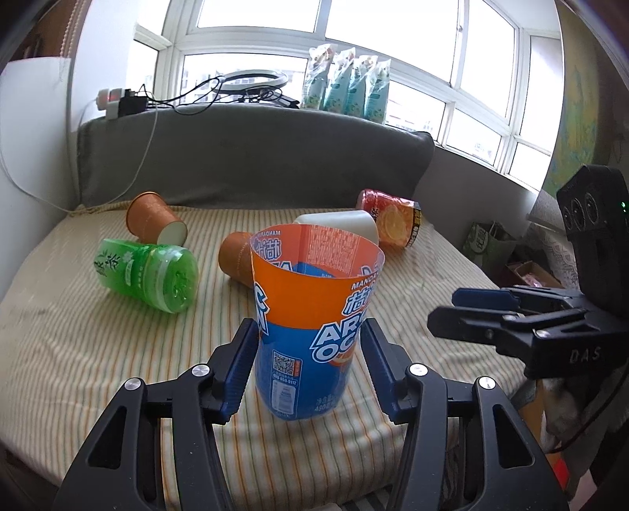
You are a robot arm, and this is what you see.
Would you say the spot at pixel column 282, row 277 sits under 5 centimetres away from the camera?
No.
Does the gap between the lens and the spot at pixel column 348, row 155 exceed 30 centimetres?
Yes.
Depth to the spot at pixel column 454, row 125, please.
117.2 centimetres.
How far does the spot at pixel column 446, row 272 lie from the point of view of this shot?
33.7 centimetres.
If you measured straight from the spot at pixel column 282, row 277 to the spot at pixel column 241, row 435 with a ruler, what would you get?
12.3 centimetres.
